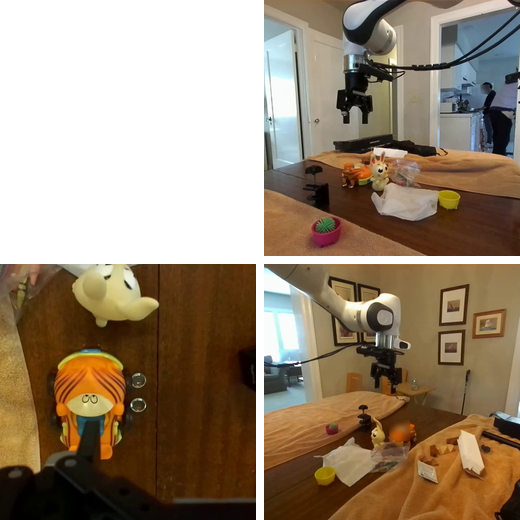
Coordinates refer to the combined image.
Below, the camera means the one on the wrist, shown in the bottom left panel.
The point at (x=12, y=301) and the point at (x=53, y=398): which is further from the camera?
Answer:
The point at (x=53, y=398), I'd say.
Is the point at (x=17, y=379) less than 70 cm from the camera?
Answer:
Yes
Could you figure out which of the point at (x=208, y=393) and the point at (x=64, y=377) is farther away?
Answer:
It's the point at (x=208, y=393).
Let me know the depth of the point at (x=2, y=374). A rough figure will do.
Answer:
35 cm from the camera.
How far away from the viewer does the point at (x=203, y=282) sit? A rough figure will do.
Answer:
Looks like 35 cm.
